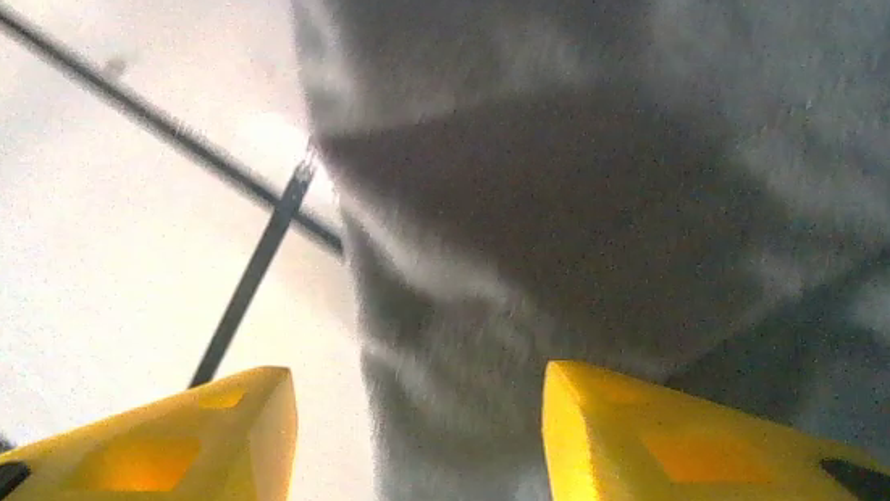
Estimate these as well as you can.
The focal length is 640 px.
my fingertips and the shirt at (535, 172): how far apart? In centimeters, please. 4.0 cm
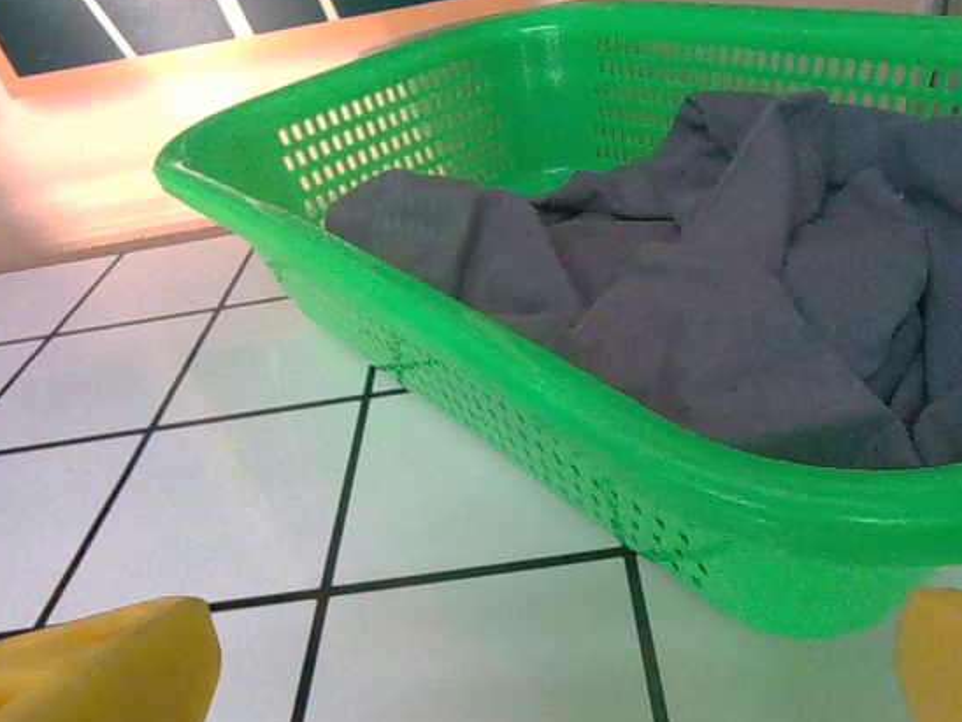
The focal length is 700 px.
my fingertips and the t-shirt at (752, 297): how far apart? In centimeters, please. 16.0 cm
